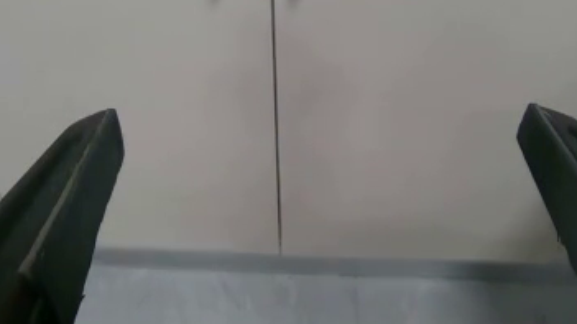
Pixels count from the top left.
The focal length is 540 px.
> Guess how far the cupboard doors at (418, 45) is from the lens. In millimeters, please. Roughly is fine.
576
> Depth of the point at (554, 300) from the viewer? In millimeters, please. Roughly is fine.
863
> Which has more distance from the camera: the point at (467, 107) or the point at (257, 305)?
point at (257, 305)
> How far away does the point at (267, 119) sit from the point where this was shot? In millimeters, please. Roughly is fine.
650
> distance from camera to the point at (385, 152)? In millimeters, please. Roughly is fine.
677
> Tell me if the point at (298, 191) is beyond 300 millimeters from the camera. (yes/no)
Yes.
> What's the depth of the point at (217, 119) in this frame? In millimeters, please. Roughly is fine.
653
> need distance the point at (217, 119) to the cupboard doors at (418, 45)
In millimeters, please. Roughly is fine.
249
